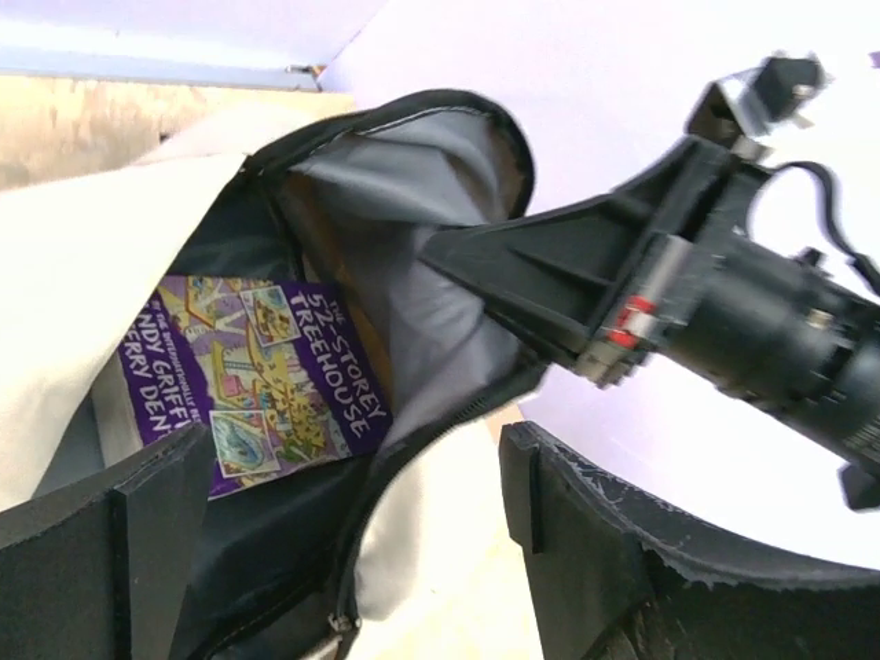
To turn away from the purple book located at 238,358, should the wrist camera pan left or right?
right
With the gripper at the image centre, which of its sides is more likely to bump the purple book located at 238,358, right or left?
left
